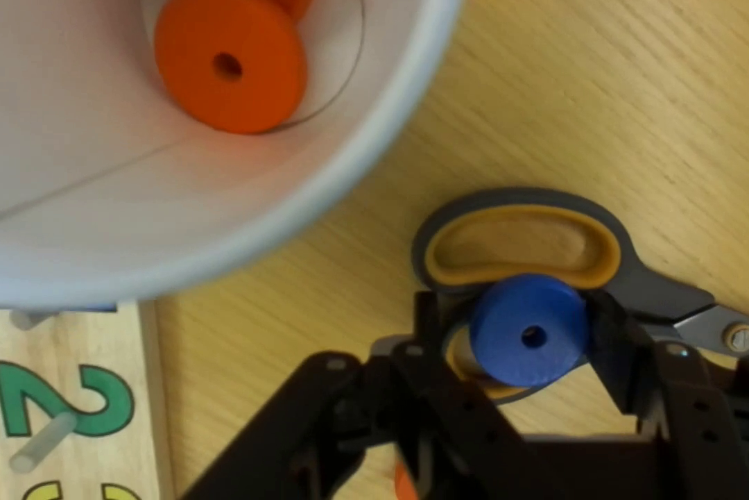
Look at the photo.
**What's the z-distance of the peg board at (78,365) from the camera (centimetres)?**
Roughly 16.1 cm from the viewpoint.

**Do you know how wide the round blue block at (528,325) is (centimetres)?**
It's about 3.6 cm across.

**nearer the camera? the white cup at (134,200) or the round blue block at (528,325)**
I'd say the white cup.

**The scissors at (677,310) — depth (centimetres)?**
The camera is 17.5 cm from the scissors at (677,310).

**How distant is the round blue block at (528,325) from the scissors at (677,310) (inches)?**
Roughly 2.3 in.

